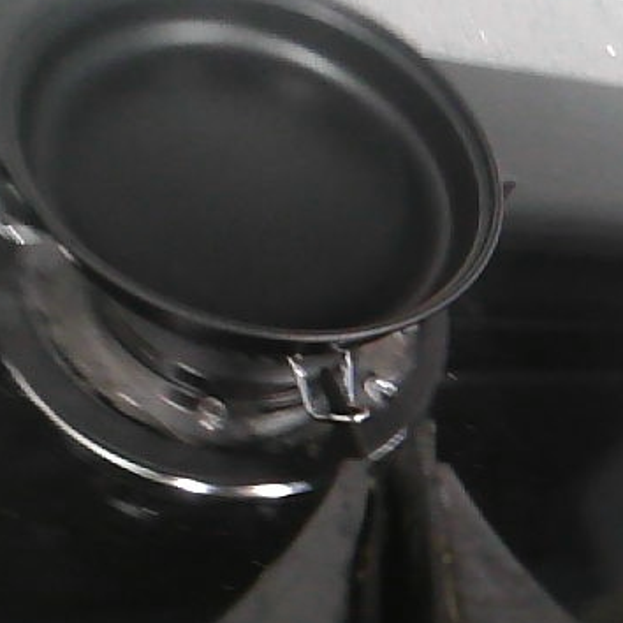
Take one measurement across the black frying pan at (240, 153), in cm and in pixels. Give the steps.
Real size ≈ 16.5 cm
Opposite edges: (1, 135), (497, 177)
Size in the image = √((497 − 1)² + (177 − 135)²) = 498 px
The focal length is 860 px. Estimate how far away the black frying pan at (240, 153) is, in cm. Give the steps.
Depth = focal length × real size / size in the image = 860 × 16.5 / 498 = 28.5 cm
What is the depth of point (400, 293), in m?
0.296
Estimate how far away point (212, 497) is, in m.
0.299
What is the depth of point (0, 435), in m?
0.288
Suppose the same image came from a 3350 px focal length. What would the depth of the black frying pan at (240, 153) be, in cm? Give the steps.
Depth = focal length × real size / size in the image = 3350 × 16.5 / 498 = 111.0 cm
